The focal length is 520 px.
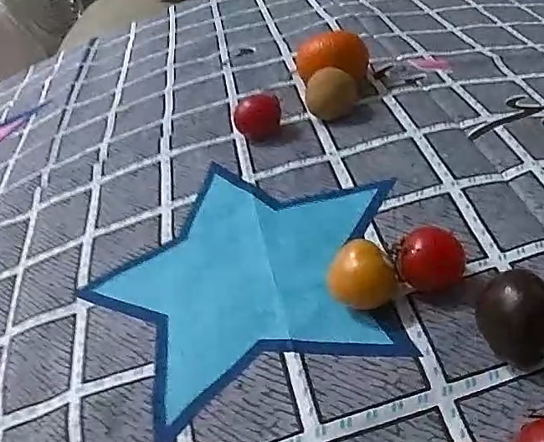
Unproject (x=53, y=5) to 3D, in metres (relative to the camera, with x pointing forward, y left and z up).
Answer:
(0.868, 0.427, 0.429)

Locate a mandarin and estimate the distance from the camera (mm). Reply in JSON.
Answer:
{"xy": [331, 53], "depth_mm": 262}

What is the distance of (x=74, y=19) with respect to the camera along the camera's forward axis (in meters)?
0.922

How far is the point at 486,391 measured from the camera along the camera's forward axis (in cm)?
13.4

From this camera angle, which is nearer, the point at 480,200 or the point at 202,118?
the point at 480,200

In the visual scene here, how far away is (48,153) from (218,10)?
0.214 m

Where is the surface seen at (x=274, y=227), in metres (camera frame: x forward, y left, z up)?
(0.206, -0.001, -0.002)

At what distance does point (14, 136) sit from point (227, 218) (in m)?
0.241

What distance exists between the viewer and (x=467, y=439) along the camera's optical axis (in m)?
0.124

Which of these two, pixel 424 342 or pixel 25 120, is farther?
pixel 25 120

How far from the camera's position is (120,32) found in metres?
0.477

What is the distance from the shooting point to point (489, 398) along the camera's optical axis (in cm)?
13.2

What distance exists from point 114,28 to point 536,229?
70.9 cm

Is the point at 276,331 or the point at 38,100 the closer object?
the point at 276,331

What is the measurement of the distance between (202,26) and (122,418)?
35.2cm

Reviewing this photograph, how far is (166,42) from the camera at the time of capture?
414 mm

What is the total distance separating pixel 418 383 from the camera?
14.0 centimetres

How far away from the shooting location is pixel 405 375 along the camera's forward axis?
0.470ft
